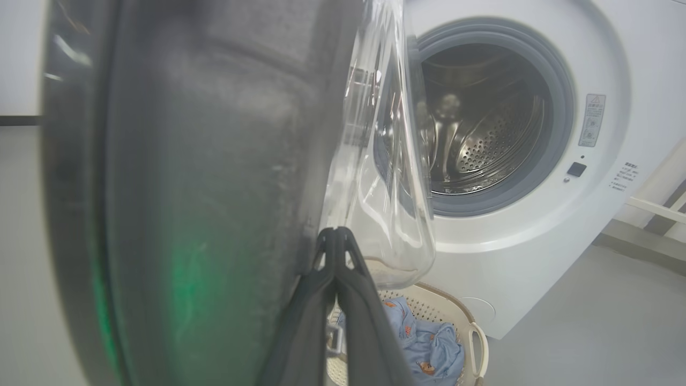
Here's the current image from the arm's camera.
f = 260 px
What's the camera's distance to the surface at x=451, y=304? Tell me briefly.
The depth at the surface at x=451, y=304 is 54.4 centimeters.
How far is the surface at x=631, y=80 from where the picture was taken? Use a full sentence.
The surface at x=631, y=80 lies at roughly 33.6 centimeters from the camera.
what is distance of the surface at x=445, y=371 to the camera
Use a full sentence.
Seen from the camera, the surface at x=445, y=371 lies at a depth of 45.1 centimeters.
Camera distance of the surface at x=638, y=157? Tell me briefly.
The depth of the surface at x=638, y=157 is 36.9 centimeters.
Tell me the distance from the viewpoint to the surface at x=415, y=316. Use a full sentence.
The camera is separated from the surface at x=415, y=316 by 58.9 centimeters.
